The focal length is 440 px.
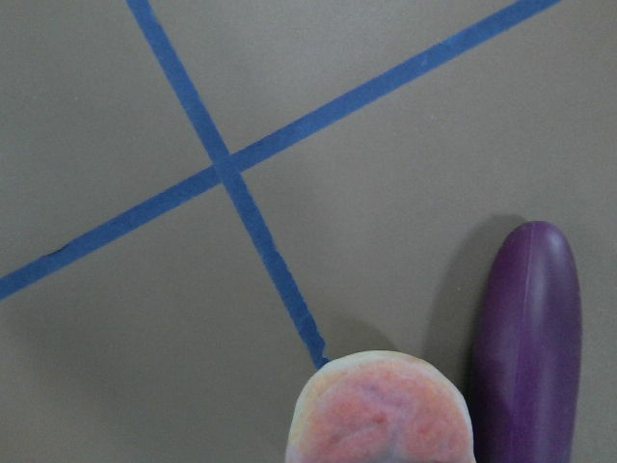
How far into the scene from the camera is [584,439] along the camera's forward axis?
0.691ft

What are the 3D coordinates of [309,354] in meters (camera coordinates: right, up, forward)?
(0.001, -0.061, 0.218)

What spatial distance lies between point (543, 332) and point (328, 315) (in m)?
0.09

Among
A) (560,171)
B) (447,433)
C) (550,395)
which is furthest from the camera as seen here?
(560,171)

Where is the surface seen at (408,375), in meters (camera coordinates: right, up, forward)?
(0.036, -0.053, 0.163)

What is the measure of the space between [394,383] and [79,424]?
16.6 cm

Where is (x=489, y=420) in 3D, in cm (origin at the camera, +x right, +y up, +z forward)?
(7.4, -7.8, 18.2)

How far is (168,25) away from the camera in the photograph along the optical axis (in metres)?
0.22

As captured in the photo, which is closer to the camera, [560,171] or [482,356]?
[482,356]

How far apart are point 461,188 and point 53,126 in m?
0.20

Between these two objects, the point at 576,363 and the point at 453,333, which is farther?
the point at 453,333

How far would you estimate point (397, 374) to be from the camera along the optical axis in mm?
162

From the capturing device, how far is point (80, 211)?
22.4 cm

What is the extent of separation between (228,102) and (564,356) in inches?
7.37

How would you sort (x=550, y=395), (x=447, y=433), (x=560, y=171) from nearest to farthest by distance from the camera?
(x=447, y=433), (x=550, y=395), (x=560, y=171)

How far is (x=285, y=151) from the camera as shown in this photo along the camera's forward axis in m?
0.22

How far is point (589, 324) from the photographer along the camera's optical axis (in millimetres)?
211

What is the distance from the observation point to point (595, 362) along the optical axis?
21.0 cm

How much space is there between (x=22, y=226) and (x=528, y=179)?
252 millimetres

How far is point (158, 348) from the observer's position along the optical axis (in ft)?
0.73

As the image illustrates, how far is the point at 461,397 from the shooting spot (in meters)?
0.17

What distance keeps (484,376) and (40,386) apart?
0.702ft
